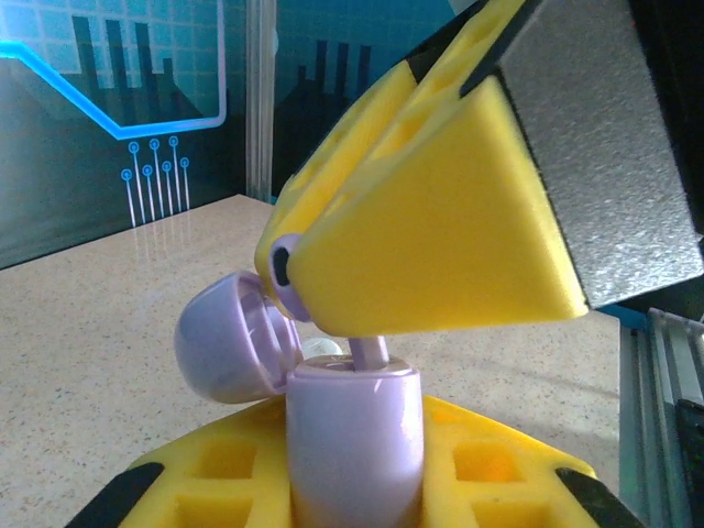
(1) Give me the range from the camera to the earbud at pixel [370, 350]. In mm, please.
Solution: 65mm
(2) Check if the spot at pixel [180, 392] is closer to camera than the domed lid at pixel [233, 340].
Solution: No
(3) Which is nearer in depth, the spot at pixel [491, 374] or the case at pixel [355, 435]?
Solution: The case at pixel [355, 435]
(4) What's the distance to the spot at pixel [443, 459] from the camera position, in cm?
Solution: 6cm
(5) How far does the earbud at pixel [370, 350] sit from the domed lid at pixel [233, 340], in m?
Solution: 0.02m
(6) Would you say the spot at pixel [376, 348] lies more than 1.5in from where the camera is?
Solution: Yes
